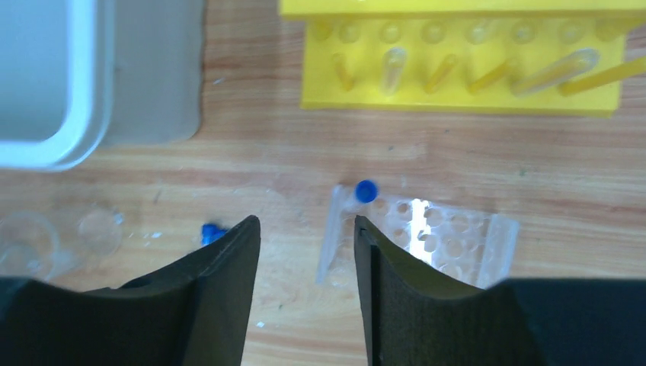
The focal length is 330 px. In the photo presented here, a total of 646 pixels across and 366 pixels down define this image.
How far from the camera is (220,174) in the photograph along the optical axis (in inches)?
11.43

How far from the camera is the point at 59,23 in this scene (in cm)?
30.3

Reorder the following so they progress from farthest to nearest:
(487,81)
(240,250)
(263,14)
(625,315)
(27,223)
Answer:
(27,223) > (263,14) > (487,81) > (240,250) > (625,315)

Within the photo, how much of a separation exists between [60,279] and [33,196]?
3.38 inches

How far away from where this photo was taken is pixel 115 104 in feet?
0.54

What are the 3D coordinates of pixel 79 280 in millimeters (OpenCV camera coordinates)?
(-234, 97, 316)

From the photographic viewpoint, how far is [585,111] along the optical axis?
0.24 m

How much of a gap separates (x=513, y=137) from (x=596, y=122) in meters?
0.06

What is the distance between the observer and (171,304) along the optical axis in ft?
0.19

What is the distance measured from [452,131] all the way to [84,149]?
24.3 centimetres

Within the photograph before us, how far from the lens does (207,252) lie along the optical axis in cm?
9.8

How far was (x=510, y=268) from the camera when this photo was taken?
0.26m

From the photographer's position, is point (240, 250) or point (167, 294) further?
point (240, 250)

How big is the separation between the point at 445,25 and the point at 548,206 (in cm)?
16.0

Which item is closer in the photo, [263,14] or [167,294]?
[167,294]

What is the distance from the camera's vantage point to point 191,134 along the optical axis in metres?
0.28

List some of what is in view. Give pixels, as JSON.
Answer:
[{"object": "blue-capped tube", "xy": [366, 191]}, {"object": "yellow rack", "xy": [457, 61]}, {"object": "clear rack", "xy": [426, 240]}]

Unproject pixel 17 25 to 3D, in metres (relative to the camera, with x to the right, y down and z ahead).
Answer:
(-0.288, -0.148, 0.310)
